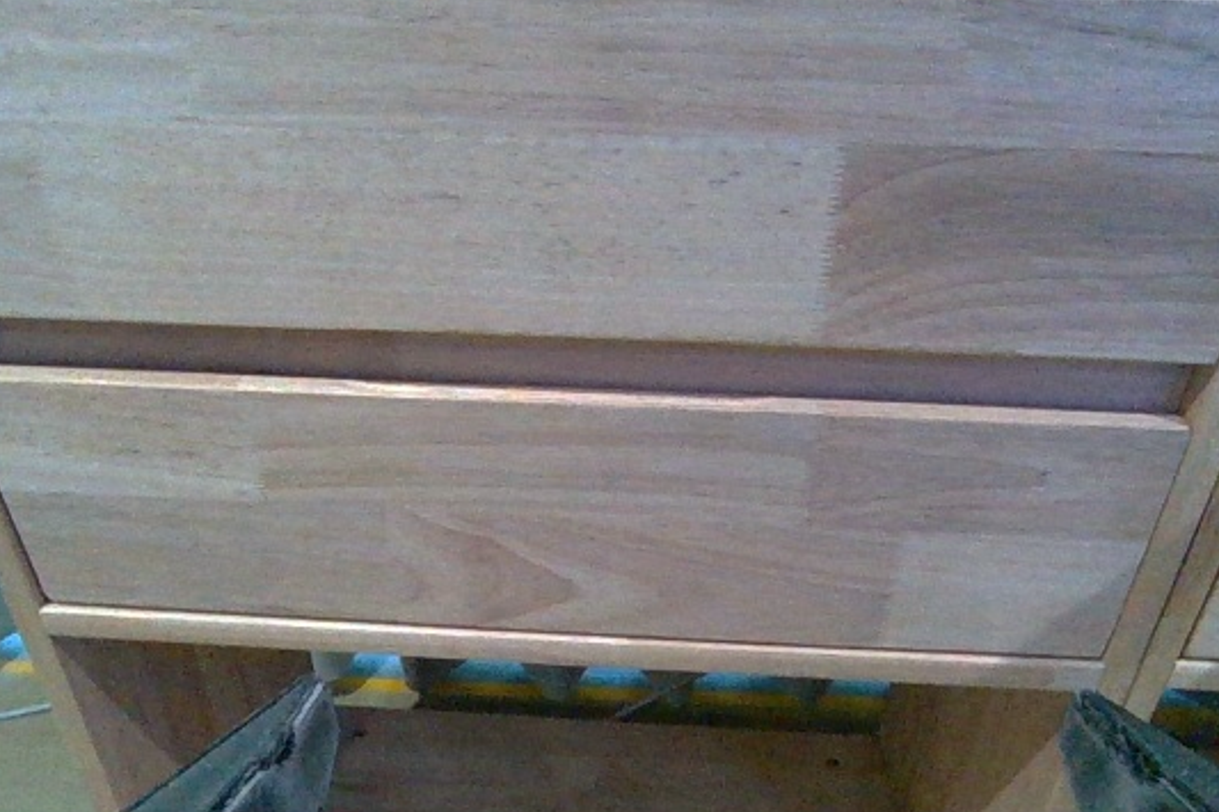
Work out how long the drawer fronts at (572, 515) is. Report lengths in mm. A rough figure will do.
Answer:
541
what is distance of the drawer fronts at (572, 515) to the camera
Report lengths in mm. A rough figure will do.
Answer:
422
